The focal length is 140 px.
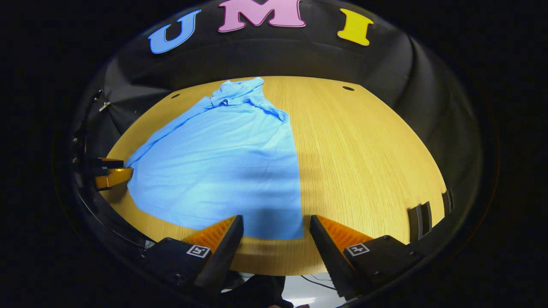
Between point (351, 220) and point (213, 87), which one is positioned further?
point (213, 87)

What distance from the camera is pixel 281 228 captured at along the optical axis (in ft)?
0.441

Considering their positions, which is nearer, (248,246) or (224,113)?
(248,246)

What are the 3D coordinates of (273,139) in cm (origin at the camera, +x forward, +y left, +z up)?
(22.5, 0.1, 3.3)

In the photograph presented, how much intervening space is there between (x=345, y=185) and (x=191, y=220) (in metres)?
0.212

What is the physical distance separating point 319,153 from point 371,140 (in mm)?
132

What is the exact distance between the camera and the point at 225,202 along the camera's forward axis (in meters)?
0.156

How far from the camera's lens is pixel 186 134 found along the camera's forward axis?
25.2 centimetres

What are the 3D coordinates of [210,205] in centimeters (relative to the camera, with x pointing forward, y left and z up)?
(15.2, 8.1, -6.9)

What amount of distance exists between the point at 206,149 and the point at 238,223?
0.156 meters

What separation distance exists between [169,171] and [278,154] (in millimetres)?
192

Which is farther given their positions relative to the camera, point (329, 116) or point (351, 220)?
point (329, 116)

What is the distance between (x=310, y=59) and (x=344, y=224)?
68.3 cm

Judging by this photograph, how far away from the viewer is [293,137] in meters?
0.225

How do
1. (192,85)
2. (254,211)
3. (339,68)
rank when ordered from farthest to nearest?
(192,85) > (339,68) > (254,211)

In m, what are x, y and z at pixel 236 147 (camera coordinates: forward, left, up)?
(0.220, 0.062, 0.019)

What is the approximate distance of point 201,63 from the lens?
0.447 metres

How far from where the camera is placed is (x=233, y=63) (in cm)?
47.7

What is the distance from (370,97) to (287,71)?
39.3 centimetres

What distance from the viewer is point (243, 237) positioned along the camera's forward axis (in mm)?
127

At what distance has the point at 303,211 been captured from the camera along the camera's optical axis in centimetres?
14.6

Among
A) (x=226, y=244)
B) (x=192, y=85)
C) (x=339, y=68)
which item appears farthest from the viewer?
(x=192, y=85)

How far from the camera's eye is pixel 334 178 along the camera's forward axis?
0.174 m
